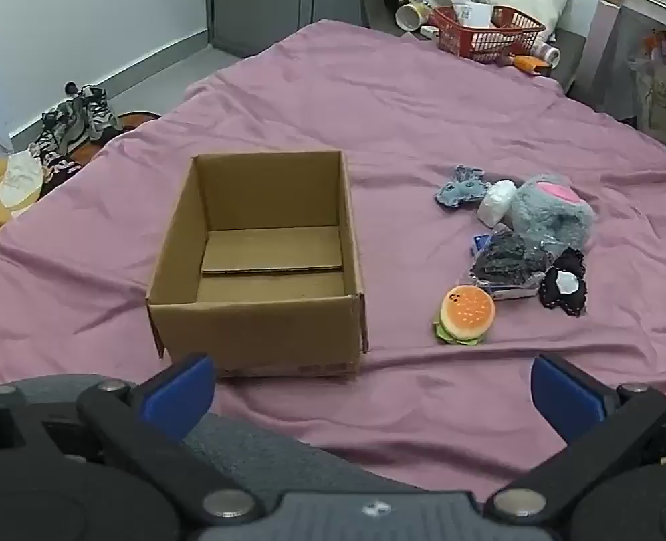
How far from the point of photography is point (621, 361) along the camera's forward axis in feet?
1.326

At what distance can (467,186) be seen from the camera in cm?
52.7

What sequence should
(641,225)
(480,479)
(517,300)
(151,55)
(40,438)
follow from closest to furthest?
(40,438), (480,479), (517,300), (641,225), (151,55)

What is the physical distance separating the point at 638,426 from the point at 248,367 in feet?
1.049

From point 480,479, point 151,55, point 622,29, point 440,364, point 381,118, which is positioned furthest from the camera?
point 151,55

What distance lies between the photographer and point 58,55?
124.0cm

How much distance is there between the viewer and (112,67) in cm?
143.9

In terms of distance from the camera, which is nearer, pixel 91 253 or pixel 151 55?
pixel 91 253

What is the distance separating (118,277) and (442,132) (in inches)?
17.22

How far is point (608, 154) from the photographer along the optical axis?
61.5 centimetres

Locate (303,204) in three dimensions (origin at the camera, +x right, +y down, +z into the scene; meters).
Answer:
(-0.029, -0.065, 0.488)

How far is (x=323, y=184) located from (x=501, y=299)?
0.661 ft

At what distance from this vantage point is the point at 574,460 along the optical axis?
0.068 metres

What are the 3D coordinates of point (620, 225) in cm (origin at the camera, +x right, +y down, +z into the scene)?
(33.8, -5.0, 51.9)

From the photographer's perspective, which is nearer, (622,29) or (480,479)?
(480,479)

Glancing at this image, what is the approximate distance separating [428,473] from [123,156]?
19.52 inches

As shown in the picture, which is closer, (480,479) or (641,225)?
(480,479)

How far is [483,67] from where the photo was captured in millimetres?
764

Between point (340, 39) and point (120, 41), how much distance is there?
99.3cm

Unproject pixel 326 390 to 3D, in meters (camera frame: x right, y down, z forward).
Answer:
(-0.006, 0.094, 0.384)

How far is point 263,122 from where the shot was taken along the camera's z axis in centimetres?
63.1

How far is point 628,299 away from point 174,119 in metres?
0.605

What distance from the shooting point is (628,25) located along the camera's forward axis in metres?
0.924
